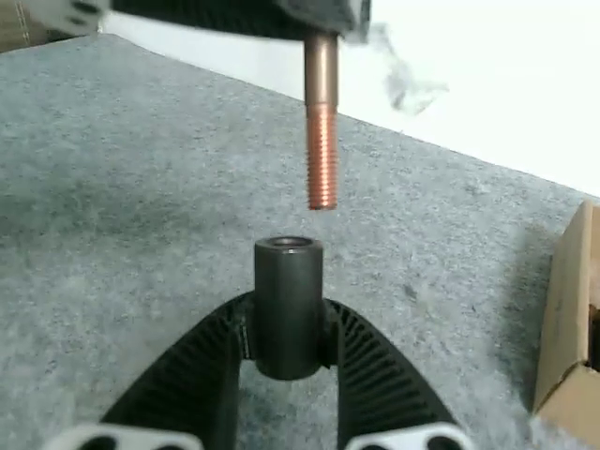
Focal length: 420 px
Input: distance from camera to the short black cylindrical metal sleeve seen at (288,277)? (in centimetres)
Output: Somewhere near 11.0 centimetres.
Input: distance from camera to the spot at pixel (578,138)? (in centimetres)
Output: Somewhere near 38.9 centimetres.
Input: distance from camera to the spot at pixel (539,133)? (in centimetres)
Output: Somewhere near 40.5 centimetres.
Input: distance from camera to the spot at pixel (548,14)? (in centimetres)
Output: Somewhere near 35.8 centimetres.
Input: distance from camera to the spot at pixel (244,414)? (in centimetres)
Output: Somewhere near 20.1 centimetres.
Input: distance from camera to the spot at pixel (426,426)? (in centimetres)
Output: Somewhere near 7.8 centimetres.
